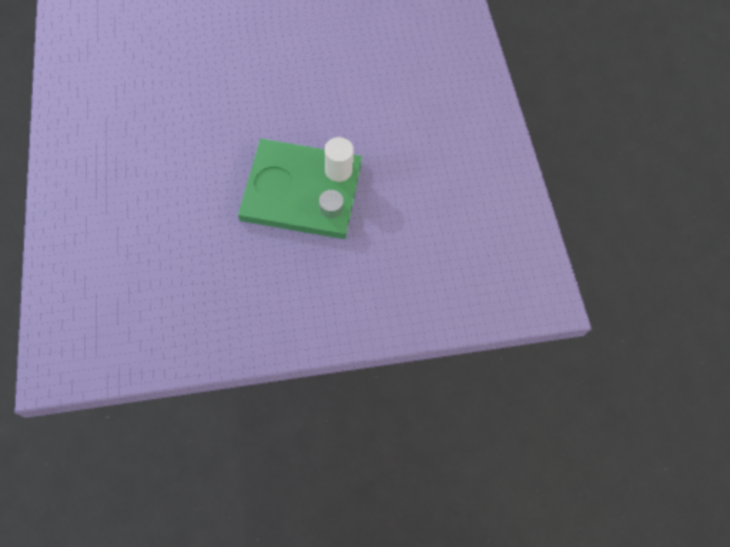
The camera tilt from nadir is 24°.
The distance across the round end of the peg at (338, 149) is 3.5 cm.
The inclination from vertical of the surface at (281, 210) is 90°.
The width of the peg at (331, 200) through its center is 2.9 cm.
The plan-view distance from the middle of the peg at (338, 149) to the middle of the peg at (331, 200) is 5.8 cm.
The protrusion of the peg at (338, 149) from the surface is 4.6 cm.
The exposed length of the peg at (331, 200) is 1.9 cm.
